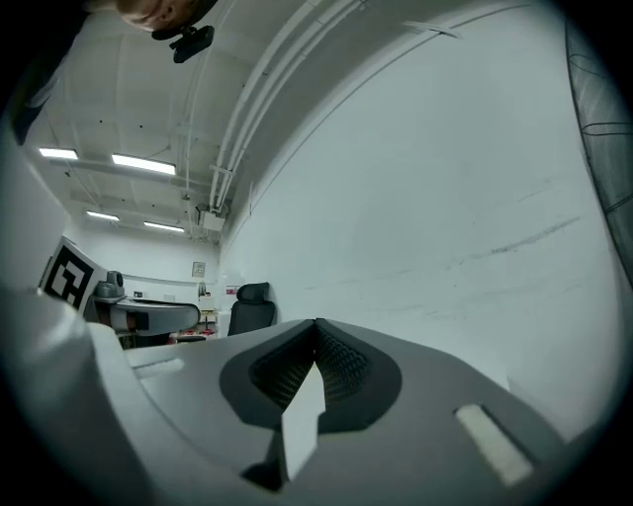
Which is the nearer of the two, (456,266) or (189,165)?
(456,266)

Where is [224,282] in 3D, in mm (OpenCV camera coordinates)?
(-1077, 379, 1551)

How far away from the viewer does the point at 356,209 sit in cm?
57.9

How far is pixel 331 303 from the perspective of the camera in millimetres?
608

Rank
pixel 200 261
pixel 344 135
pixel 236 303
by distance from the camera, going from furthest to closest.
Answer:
1. pixel 200 261
2. pixel 236 303
3. pixel 344 135

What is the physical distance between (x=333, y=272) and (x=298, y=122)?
4.835ft

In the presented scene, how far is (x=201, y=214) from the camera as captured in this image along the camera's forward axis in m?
2.95

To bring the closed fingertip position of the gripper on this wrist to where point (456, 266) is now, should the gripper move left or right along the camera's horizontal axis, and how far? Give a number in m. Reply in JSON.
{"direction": "right", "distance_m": 0.362}

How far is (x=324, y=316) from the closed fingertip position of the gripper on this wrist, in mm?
574

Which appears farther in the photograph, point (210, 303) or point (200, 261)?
point (200, 261)

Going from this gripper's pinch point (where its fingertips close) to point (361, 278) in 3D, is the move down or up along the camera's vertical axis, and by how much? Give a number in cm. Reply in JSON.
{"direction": "down", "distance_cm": 5.0}

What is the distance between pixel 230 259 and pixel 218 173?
157.1 cm

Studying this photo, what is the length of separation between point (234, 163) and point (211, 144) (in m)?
1.03

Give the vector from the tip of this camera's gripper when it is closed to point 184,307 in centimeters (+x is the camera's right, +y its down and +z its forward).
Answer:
(-16.2, 2.2, 4.0)

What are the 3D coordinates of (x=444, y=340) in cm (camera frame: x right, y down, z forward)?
(33.1, 23.7, 28.2)

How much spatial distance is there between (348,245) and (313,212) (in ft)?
1.05

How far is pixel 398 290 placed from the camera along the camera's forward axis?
412 millimetres

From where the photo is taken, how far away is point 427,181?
0.38 metres

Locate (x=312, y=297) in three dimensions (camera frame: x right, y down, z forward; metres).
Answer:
(-0.025, 0.237, 0.709)

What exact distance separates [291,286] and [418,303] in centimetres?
67.1

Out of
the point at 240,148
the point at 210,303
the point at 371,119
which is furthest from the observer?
the point at 210,303

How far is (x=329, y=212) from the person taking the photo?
697mm

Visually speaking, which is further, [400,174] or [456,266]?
[400,174]

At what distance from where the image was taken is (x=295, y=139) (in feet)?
3.79

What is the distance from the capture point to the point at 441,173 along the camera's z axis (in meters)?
0.34

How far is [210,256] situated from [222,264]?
4.932 feet

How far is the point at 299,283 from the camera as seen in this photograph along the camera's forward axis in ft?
2.65
